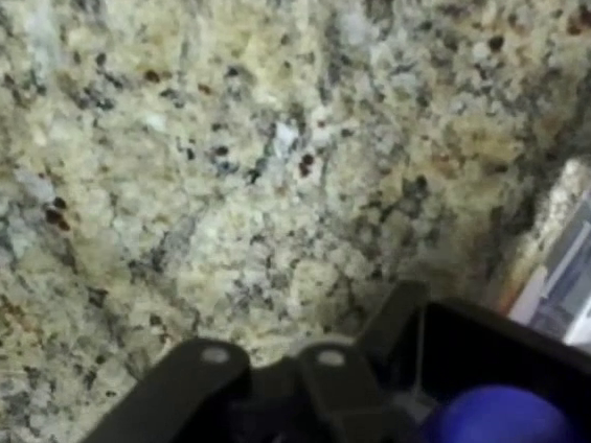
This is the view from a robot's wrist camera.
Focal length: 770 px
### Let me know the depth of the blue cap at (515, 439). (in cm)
11.4 centimetres from the camera.

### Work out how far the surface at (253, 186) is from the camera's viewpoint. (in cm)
22.6 centimetres.

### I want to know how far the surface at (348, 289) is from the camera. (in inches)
About 9.5 inches from the camera.

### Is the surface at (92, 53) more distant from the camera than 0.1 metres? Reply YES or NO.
YES

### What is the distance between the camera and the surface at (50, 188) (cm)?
Around 22.6 centimetres.

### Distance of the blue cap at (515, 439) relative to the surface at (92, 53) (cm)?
15.1 centimetres

